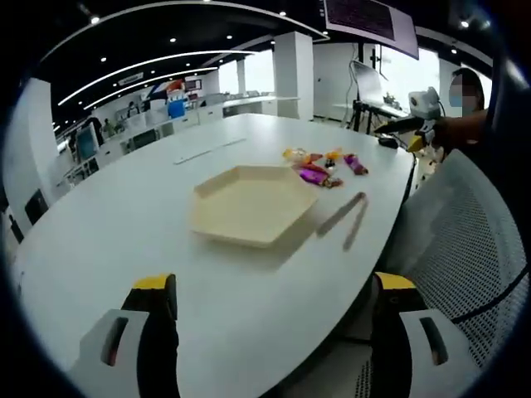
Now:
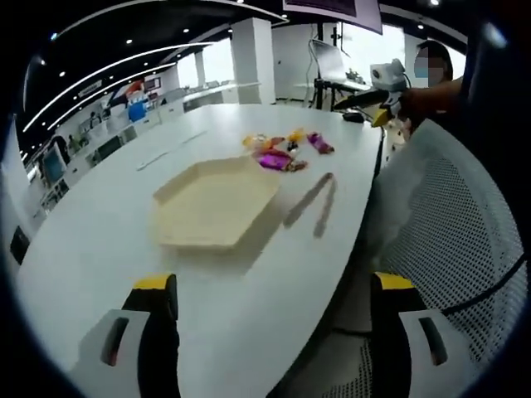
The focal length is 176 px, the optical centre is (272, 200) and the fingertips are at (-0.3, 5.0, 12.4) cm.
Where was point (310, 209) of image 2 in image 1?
[342, 223]
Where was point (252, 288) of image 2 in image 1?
[278, 287]
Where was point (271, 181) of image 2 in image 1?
[309, 193]
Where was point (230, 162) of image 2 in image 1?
[270, 170]
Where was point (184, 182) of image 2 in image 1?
[224, 182]
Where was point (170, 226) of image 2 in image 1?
[208, 220]
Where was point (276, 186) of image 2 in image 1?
[314, 198]
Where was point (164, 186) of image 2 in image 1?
[205, 182]
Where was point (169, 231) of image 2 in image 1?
[207, 224]
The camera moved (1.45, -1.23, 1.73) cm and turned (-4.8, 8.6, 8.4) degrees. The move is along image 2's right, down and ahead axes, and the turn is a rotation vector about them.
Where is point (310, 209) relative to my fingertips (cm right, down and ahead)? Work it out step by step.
Match in image 1: (342, 223)
Lens distortion: too large to triangulate
Depth ~ 26.0 cm
Right of the camera ~ 5.8 cm
Down from the camera ~ 1.3 cm
From the fingertips = (right, down, depth) - fingertips = (5.8, 1.3, 26.0) - (-0.3, 5.0, 12.4) = (6.1, -3.7, 13.6) cm
Between the fingers? no
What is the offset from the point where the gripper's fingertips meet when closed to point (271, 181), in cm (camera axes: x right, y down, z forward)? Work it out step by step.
Match in image 1: (309, 193)
Lens distortion: small
With the camera's turn undone = (309, 193) rotated by (4.8, -8.6, -8.4) degrees = (280, 175)
Parallax in x = 280 - 271 = 9 px, too small to triangulate
Depth ~ 27.6 cm
Right of the camera = (x - centre x) * depth / focal length = (271 - 272) * 27.6 / 176 = -0.2 cm
Down from the camera = (y - centre y) * depth / focal length = (181 - 200) * 27.6 / 176 = -3.0 cm
From the fingertips = (right, down, depth) - fingertips = (-0.2, -3.0, 27.6) - (-0.3, 5.0, 12.4) = (0.1, -8.0, 15.2) cm
Between the fingers? no
